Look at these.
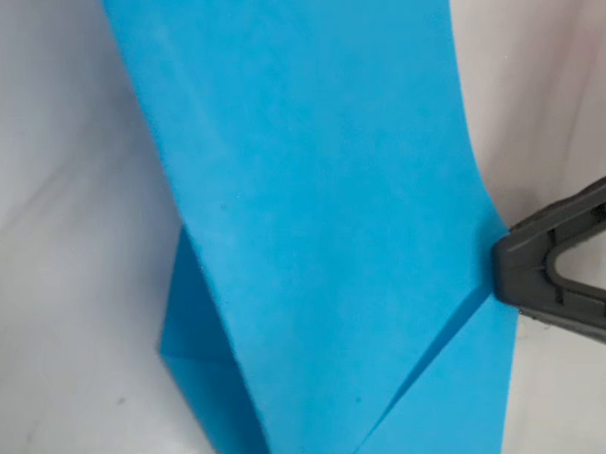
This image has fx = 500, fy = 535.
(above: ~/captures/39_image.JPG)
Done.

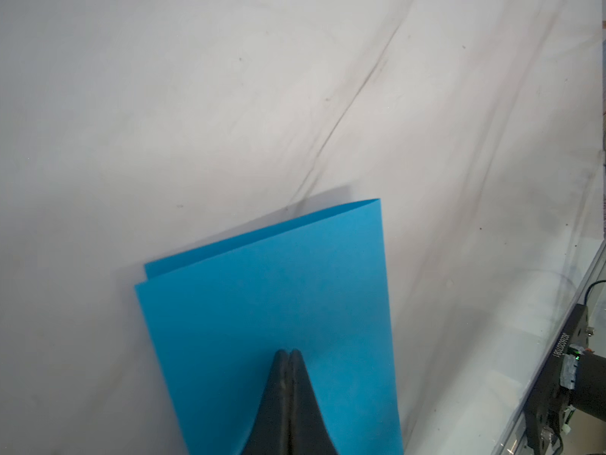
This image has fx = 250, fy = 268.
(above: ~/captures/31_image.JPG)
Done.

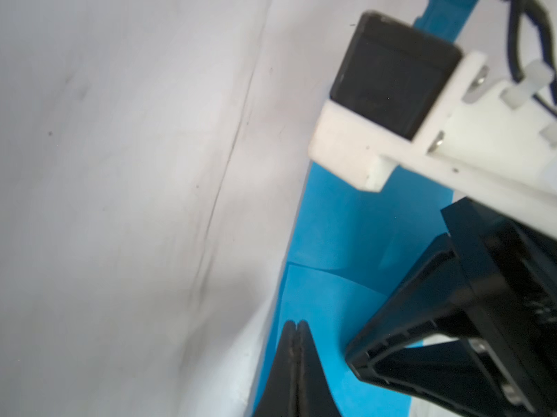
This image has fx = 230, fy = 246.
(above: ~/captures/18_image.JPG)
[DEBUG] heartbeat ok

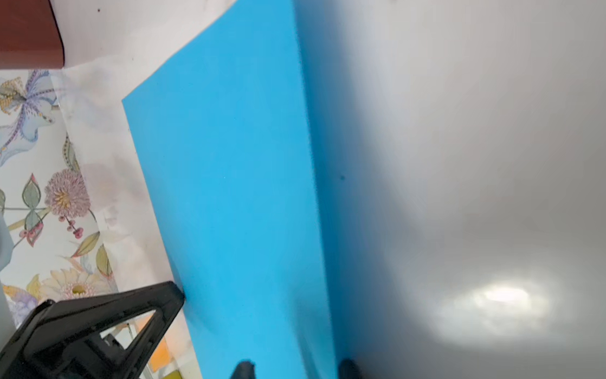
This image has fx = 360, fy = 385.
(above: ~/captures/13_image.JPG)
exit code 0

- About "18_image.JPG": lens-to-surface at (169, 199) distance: 11.4 centimeters
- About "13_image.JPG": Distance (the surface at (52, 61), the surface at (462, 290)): 45.9 centimeters
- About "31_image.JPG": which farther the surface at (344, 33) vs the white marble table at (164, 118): the surface at (344, 33)
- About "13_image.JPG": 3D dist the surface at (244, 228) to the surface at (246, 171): 2.3 centimeters
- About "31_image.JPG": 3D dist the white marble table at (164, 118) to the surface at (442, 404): 22.9 centimeters
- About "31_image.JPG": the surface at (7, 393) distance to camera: 6.0 centimeters
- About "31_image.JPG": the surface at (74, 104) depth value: 6.3 centimeters
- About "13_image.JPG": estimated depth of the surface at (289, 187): 9.1 centimeters
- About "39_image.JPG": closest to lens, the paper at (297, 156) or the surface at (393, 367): the paper at (297, 156)
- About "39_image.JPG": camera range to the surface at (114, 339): 7.4 centimeters
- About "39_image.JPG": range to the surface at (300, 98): 8.6 centimeters
